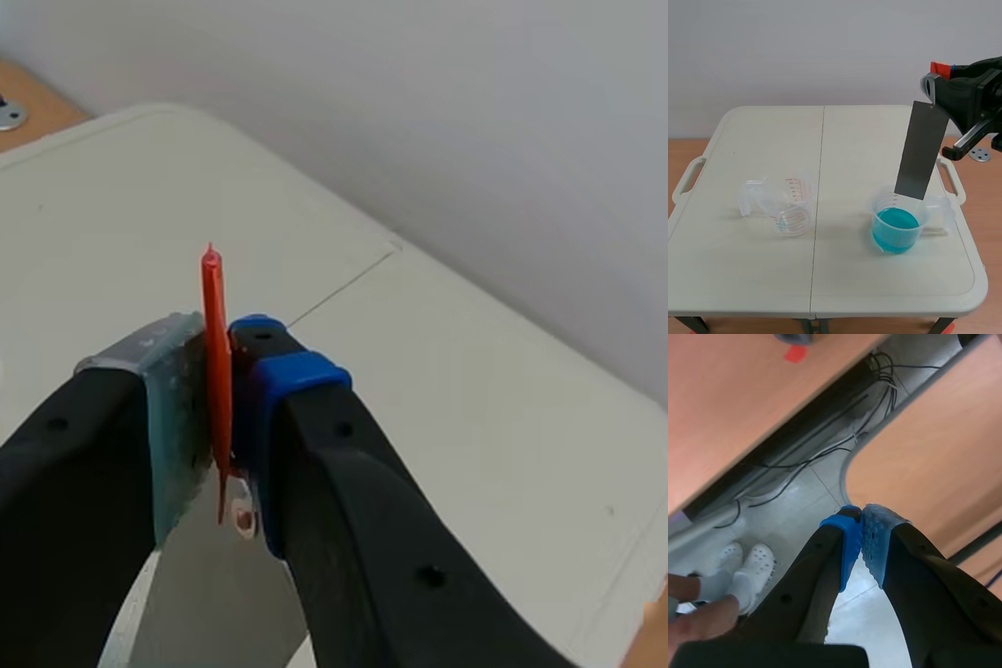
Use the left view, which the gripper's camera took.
3D distance between the surface at (x=81, y=112) and the surface at (x=582, y=441):
80 centimeters
the surface at (x=250, y=117) depth:
81 centimeters
deeper object, the surface at (x=51, y=219) vs the surface at (x=390, y=524):
The surface at (x=51, y=219)
depth of the surface at (x=582, y=441):
49 centimeters
